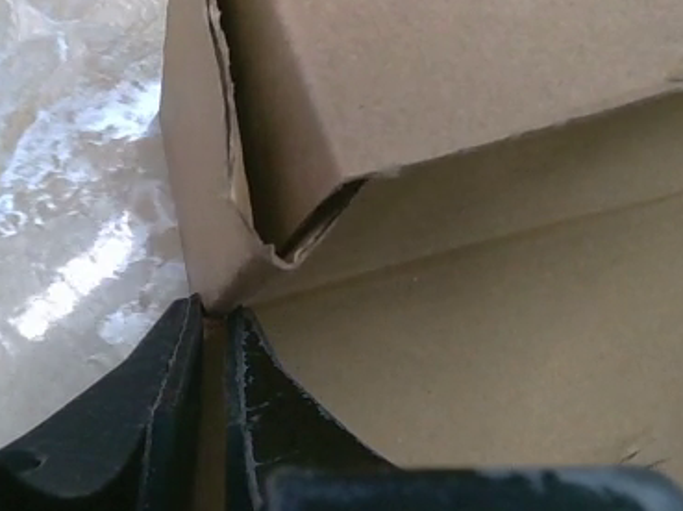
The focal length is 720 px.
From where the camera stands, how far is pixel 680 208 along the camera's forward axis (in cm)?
20.0

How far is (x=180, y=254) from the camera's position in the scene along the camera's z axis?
0.528ft

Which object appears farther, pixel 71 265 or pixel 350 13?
pixel 71 265

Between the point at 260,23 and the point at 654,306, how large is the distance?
149 millimetres

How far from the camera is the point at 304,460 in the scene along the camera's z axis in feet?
0.251

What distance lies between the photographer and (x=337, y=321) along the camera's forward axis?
16.6 cm

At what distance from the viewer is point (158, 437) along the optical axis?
0.082m

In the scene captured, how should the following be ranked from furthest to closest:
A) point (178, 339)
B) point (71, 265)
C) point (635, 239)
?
point (635, 239)
point (71, 265)
point (178, 339)

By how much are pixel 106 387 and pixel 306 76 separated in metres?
0.052

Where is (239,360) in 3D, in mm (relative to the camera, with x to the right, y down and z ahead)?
(-16, 16, 110)

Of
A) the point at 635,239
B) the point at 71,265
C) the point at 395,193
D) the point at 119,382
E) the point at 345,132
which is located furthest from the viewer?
the point at 635,239

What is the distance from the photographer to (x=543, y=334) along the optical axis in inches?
7.18

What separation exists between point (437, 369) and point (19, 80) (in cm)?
11.7

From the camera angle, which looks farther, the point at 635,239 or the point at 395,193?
the point at 635,239

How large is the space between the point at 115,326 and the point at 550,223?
0.108 metres

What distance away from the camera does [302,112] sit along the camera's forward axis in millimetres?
74

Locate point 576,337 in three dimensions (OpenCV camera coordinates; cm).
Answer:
(5.7, 2.0, 18.5)

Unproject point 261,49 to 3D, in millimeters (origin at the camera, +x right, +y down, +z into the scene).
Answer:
(-9, -23, 80)

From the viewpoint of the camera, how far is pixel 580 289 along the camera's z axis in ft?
0.614

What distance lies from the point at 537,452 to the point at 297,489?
15.7cm

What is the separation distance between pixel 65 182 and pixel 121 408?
8.2 cm

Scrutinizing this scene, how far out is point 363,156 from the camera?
0.072 metres

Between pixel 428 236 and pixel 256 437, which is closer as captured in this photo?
pixel 256 437
